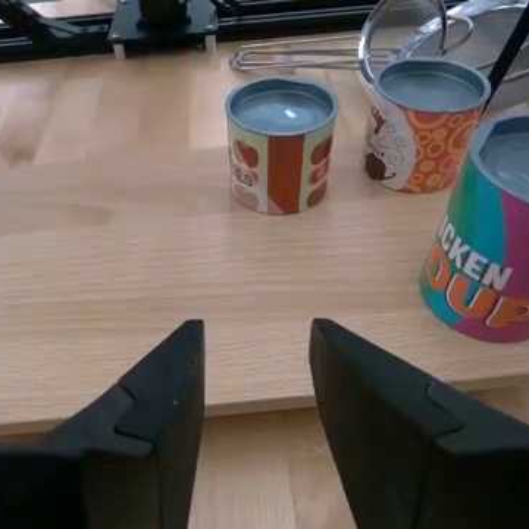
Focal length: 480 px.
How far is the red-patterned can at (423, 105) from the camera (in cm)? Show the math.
Physical span ≈ 8.5 cm
Endpoints: (393, 189), (441, 60)
Span in the image = √((441 − 393)² + (189 − 60)²) = 138 px
Distance = focal length × physical span ÷ span in the image = 480 × 8.5 ÷ 138 = 29.6 cm
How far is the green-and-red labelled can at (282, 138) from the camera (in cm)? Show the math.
Physical span ≈ 8.4 cm
Endpoints: (282, 77), (282, 213)
Span in the image = 213 − 77 = 136 px
Distance = focal length × physical span ÷ span in the image = 480 × 8.4 ÷ 136 = 29.6 cm
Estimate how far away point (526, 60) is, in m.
0.361
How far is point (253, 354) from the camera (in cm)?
23.4
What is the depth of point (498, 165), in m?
0.196
